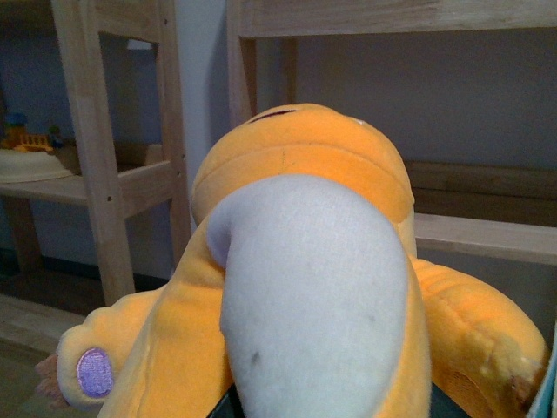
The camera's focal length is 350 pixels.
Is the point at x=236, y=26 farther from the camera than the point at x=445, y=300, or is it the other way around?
the point at x=236, y=26
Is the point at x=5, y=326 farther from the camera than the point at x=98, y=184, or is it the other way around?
the point at x=5, y=326
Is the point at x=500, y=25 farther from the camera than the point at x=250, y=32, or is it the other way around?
the point at x=250, y=32
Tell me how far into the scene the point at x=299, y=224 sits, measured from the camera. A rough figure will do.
73 mm
